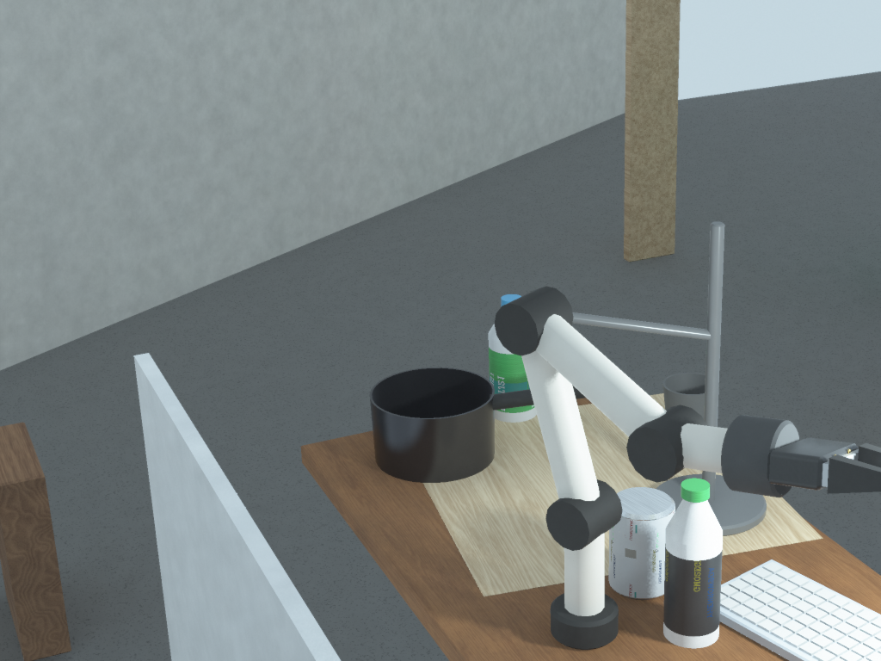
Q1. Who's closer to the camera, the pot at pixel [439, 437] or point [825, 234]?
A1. pot at pixel [439, 437]

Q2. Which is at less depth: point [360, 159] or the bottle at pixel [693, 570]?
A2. bottle at pixel [693, 570]

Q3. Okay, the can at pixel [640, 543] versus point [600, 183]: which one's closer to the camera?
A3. can at pixel [640, 543]

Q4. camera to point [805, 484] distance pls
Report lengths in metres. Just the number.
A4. 1.32

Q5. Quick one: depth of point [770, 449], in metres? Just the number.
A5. 1.35

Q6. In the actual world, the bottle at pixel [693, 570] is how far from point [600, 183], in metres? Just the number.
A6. 4.37

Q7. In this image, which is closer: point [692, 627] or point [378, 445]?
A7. point [692, 627]

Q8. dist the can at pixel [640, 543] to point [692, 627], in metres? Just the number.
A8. 0.12

